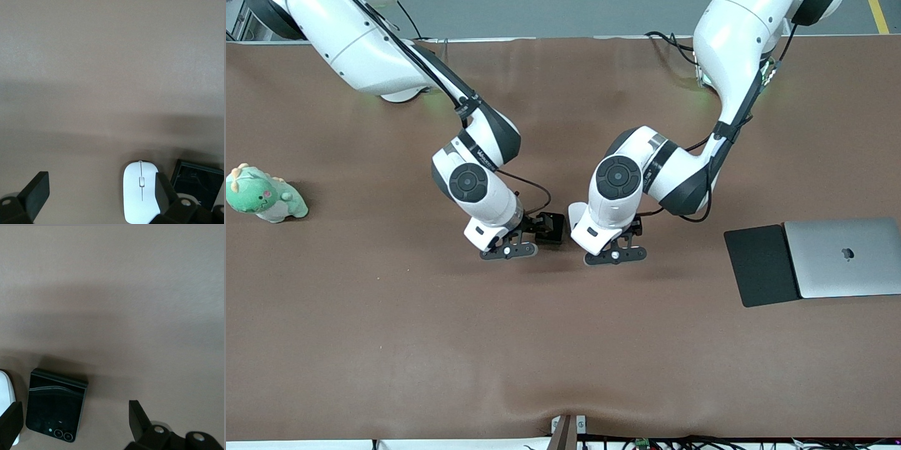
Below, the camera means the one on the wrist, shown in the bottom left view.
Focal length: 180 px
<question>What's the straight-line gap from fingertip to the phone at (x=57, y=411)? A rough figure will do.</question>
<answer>68 mm</answer>
